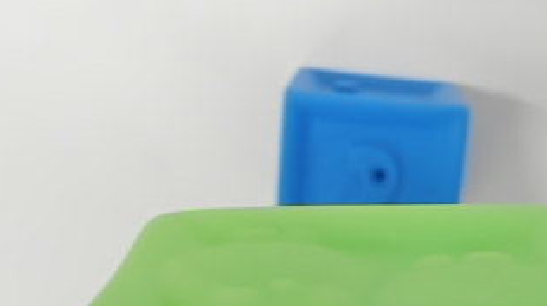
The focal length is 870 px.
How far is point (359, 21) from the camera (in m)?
0.297
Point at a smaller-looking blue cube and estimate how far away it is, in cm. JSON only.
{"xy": [373, 140], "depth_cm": 25.6}
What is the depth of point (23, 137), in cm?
30.9
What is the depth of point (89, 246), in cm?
31.9
